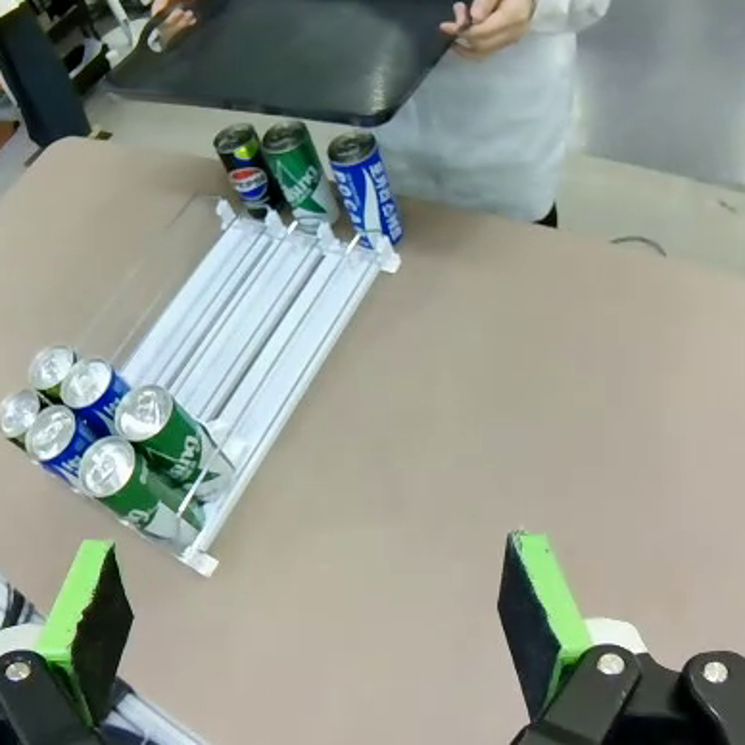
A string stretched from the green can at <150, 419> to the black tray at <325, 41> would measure 44 cm.
